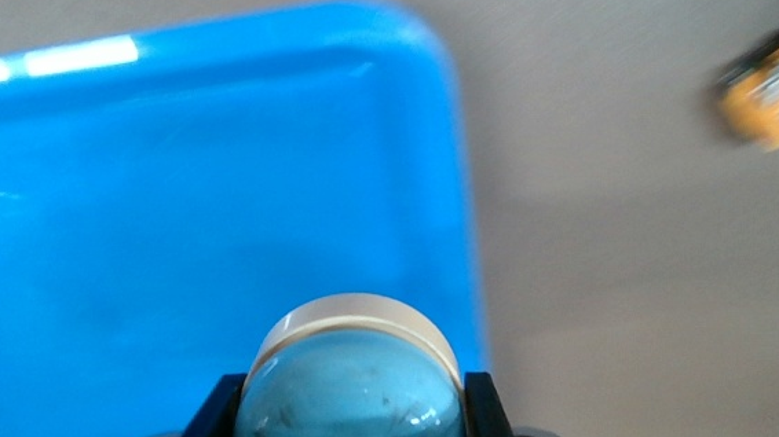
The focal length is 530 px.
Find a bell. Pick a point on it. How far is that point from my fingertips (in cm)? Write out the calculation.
Where the fingertips would meet: pixel (354, 395), depth ≈ 16.4 cm
Bell: pixel (348, 412), depth ≈ 12.0 cm
Forward = object depth − fingertip depth = 12.0 − 16.4 = -4.4 cm
Right of the fingertips ≈ 0.2 cm
Down from the fingertips ≈ -1.2 cm
Straight-line distance = √(forward² + right² + down²) = √((-4.4)² + 0.2² + (-1.2)²) = 4.6 cm
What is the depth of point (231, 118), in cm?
21.8
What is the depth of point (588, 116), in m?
0.22
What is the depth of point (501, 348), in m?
0.25
